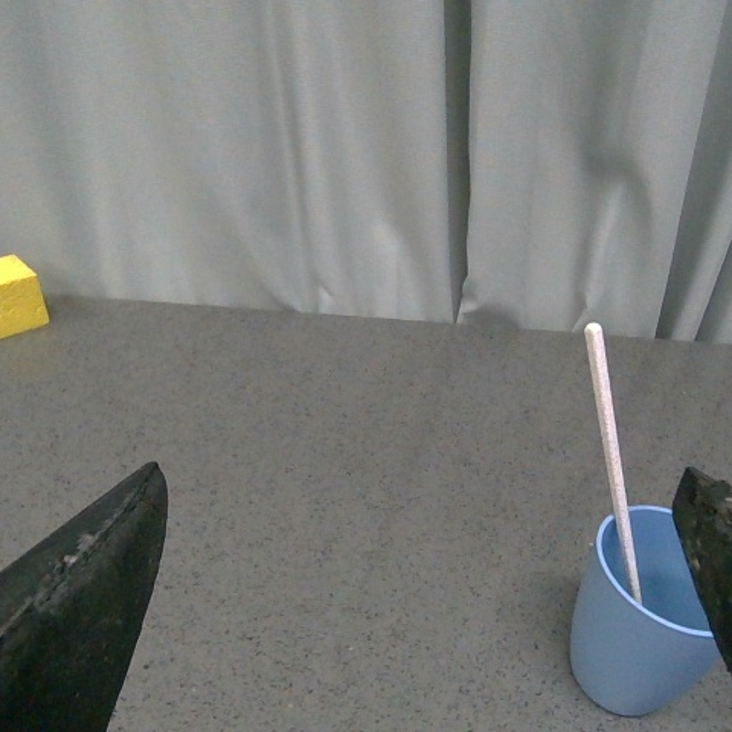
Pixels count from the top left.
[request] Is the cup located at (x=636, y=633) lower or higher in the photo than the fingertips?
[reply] Lower.
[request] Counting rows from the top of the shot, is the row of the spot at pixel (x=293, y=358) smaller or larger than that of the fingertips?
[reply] Smaller.
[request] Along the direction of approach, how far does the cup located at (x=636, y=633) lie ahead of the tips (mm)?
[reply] About 107 millimeters.
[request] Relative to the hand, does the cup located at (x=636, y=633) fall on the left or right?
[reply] Right.
